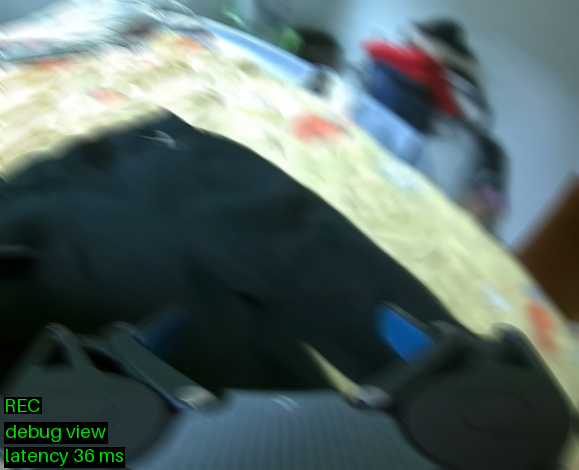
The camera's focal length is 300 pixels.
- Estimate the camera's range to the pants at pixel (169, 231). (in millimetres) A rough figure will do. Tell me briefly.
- Roughly 234 mm.
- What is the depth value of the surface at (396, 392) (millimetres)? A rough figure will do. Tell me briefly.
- About 56 mm.
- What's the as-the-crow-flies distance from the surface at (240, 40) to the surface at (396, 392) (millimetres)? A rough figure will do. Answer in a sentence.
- I'd say 1431 mm.
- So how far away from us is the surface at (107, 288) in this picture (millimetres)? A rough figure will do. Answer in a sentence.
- It's roughly 181 mm from the lens.
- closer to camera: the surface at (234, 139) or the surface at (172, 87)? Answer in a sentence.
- The surface at (234, 139) sits closer.
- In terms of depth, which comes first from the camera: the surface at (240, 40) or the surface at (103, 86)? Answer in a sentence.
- The surface at (103, 86) is closer to the camera.
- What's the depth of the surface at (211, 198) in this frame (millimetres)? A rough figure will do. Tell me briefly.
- 288 mm.
